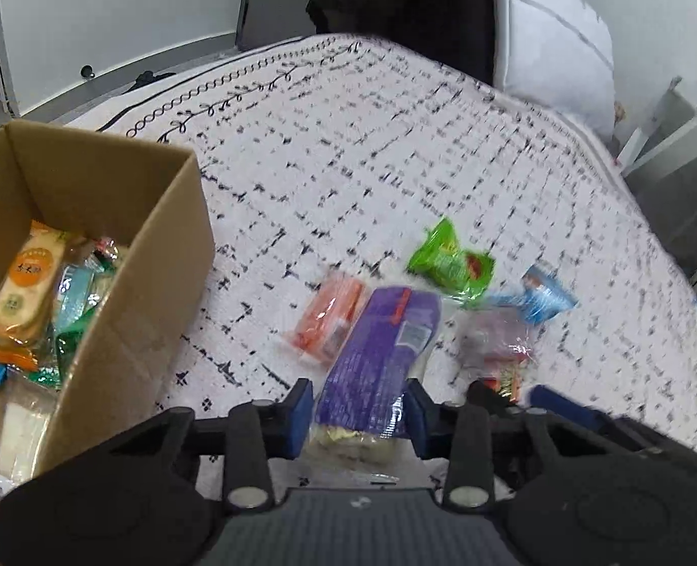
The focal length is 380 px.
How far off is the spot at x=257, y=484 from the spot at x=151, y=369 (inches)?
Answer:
Close to 4.4 inches.
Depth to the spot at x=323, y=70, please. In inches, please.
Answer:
The camera is 14.9 inches from the spot at x=323, y=70.
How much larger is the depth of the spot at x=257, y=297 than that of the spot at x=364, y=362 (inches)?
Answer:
Looks like 2.7 inches.
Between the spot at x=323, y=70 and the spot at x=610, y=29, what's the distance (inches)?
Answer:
The distance is about 28.0 inches.
